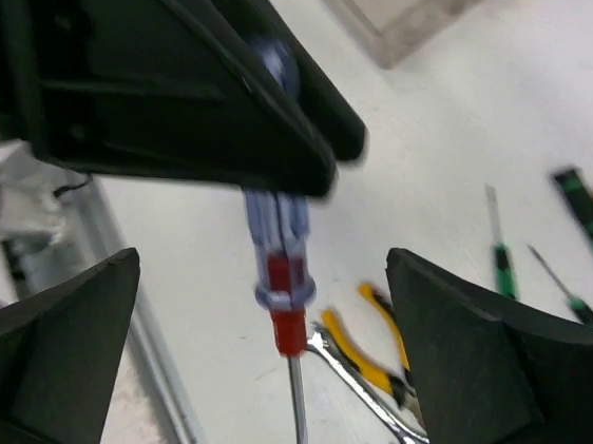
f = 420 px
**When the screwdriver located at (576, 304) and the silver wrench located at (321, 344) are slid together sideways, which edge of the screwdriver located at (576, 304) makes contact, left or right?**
Left

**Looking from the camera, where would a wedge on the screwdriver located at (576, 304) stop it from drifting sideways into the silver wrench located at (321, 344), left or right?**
Left

